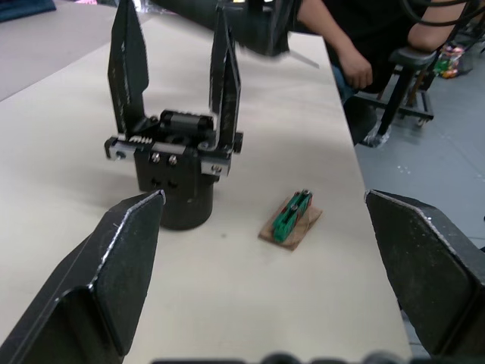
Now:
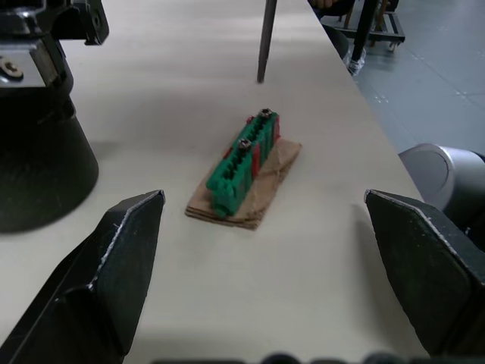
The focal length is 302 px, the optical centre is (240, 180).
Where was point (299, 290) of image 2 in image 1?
[311, 282]
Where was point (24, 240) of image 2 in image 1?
[180, 236]
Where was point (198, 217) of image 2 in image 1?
[265, 240]
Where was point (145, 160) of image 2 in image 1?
[236, 205]
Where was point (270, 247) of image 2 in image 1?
[299, 261]
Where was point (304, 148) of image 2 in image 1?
[324, 213]
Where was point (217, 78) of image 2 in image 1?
[276, 160]
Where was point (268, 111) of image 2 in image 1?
[307, 192]
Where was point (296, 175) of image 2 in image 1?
[317, 227]
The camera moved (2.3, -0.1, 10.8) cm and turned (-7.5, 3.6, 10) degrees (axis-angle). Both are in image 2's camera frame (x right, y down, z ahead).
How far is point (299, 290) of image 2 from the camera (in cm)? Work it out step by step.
Match in image 1: (311, 282)
Lens distortion: small
With the camera's turn undone = (311, 282) rotated by (7.5, -3.6, -10) degrees = (302, 227)
Disparity in y = 227 - 290 = -63 px
Pixels from centre = 227 - 180 = 47 px
Depth = (focal length · move down - pixels from centre · move ahead) / disparity = (302 · (-0.1) - 47 · 10.8) / (-63) = (-30.2 - 507.6) / (-63) = -537.8 / (-63) = 8.5 cm
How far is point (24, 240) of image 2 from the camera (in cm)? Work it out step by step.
Match in image 1: (180, 236)
Lens distortion: small
With the camera's turn undone = (180, 236) rotated by (7.5, -3.6, -10) degrees = (169, 208)
Disparity in x = 169 - 24 = 145 px
Pixels from centre = 169 - 240 = -71 px
Depth = (focal length · move right - pixels from centre · move ahead) / disparity = (302 · 2.3 - (-71) · 10.8) / 145 = (694.6 - (-766.8)) / 145 = 1461.4 / 145 = 10.1 cm
